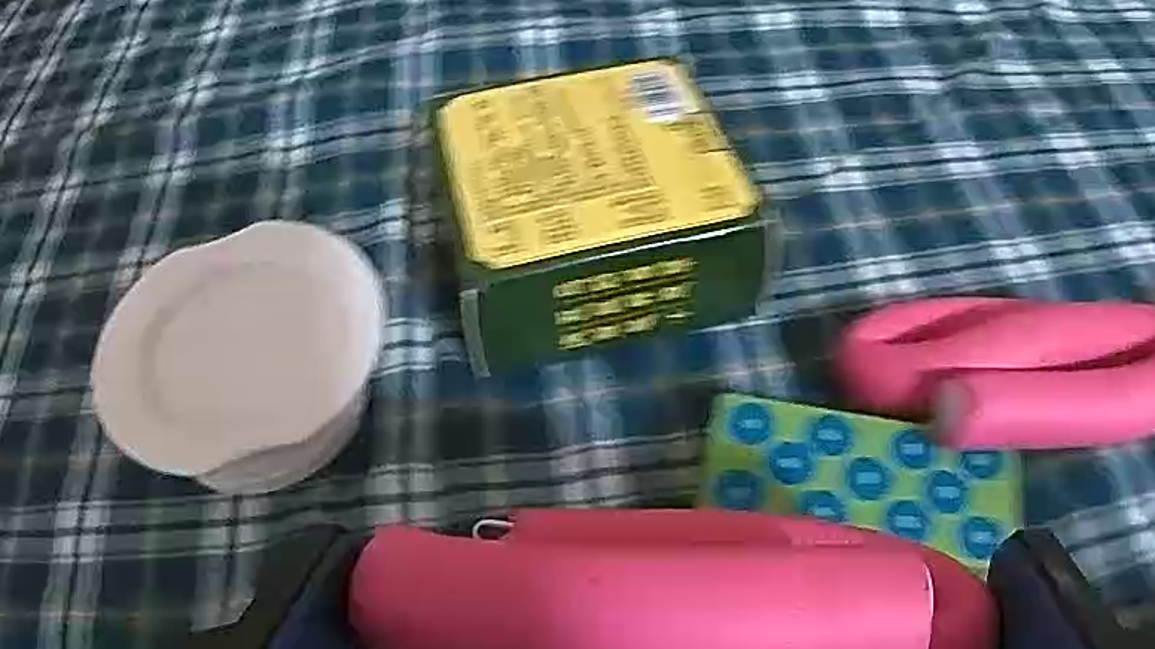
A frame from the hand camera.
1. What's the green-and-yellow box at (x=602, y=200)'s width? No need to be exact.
roughly 6 cm
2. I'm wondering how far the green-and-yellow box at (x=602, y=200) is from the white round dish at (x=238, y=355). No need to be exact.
That's roughly 8 cm.
